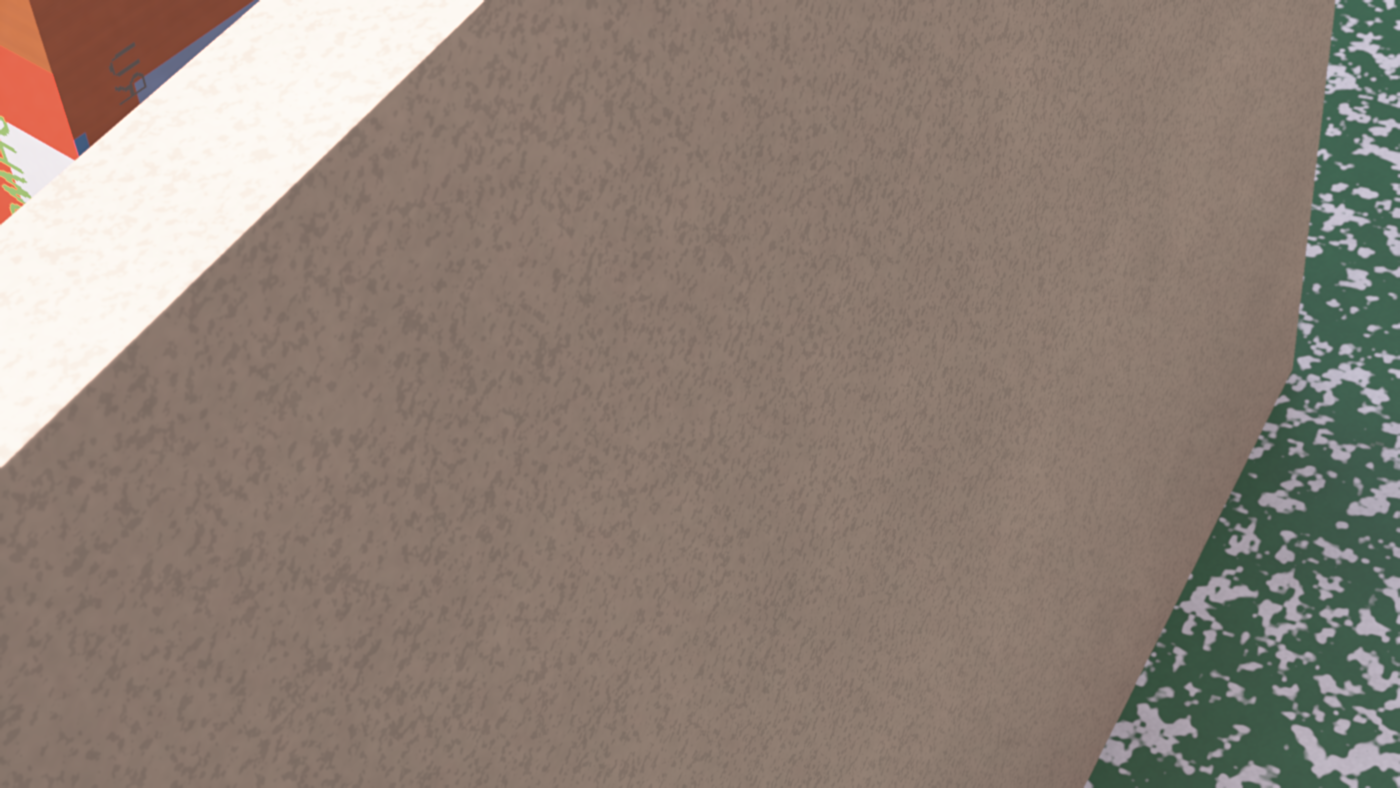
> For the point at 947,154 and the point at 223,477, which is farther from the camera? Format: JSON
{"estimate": "point at 947,154"}
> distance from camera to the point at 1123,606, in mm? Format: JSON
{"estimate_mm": 316}
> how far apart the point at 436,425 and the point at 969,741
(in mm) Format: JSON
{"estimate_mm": 149}
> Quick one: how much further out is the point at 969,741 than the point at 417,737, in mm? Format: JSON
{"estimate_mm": 123}
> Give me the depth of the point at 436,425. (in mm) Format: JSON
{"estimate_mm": 126}
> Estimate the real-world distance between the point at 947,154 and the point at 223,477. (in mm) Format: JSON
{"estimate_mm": 101}
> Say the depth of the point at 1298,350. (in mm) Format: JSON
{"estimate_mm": 393}
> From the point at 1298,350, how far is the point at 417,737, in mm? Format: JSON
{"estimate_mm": 296}
